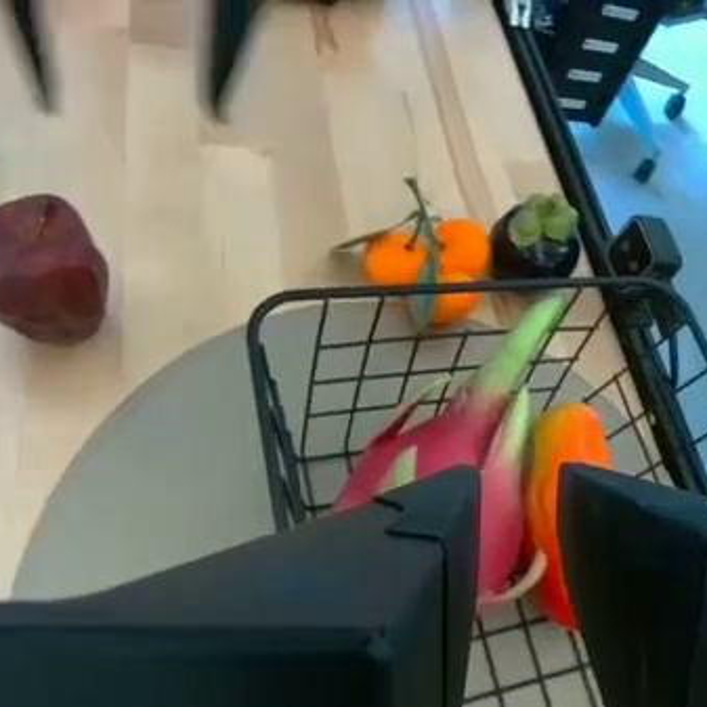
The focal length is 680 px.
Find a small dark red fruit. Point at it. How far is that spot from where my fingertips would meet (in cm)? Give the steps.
Where the fingertips would meet: pixel (519, 503), depth: about 11.0 cm
Small dark red fruit: pixel (38, 263), depth: about 31.7 cm
Forward = object depth - fingertip depth = 31.7 - 11.0 = 20.7 cm
Right of the fingertips: about -20.7 cm
Down from the fingertips: about -7.6 cm
Total distance = sqrt(forward^2 + right^2 + down^2) = sqrt(20.7^2 + (-20.7)^2 + (-7.6)^2) = 30.2 cm
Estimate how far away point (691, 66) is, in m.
2.725
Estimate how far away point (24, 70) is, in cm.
45.4
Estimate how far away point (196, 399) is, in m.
0.378
